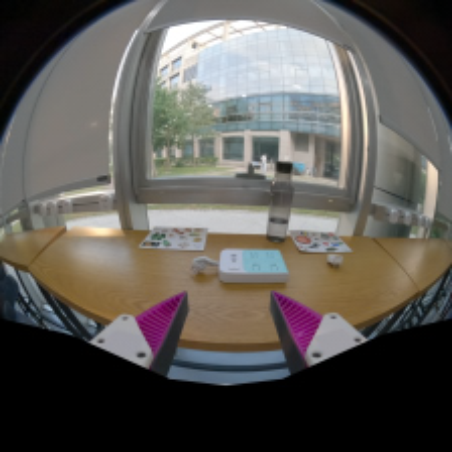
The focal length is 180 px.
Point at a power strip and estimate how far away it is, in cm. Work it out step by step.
Location: (255, 265)
Opposite edges: (218, 266), (285, 266)
Apparent size = 285 - 218 = 67 px
Actual size ~ 15.3 cm
Depth = focal length * actual size / apparent size = 180 * 15.3 / 67 = 41.1 cm
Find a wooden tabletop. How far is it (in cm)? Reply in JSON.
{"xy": [122, 273], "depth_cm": 37.9}
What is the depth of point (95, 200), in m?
0.600
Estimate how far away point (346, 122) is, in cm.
50.4
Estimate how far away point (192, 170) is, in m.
0.655
